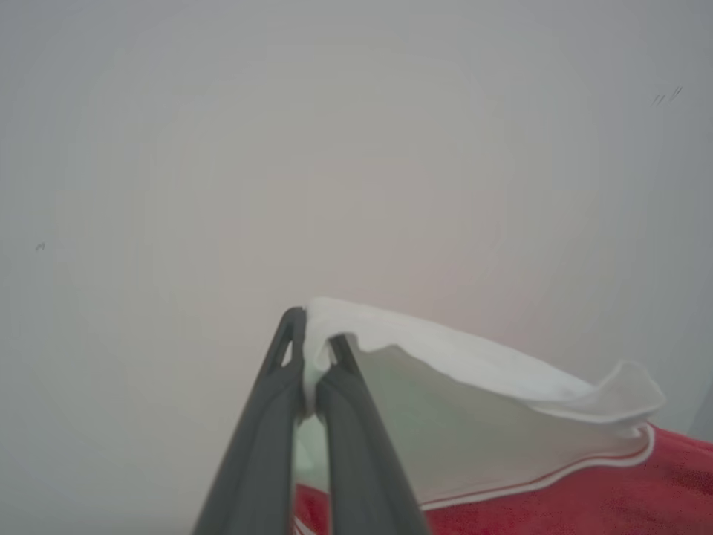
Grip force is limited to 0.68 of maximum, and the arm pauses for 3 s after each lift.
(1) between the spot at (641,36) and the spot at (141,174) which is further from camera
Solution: spot at (641,36)
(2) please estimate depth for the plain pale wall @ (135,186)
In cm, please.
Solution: 31.6
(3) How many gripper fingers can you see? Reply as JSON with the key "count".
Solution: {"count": 2}
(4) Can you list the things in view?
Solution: I can see dark gripper fingers, a white cloth with red-striped edging, a red fabric and a pale plain background.
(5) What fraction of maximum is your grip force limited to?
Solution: My grip force is limited to 0.68 of maximum.
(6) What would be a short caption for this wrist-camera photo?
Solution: Gripper holding up white cloth
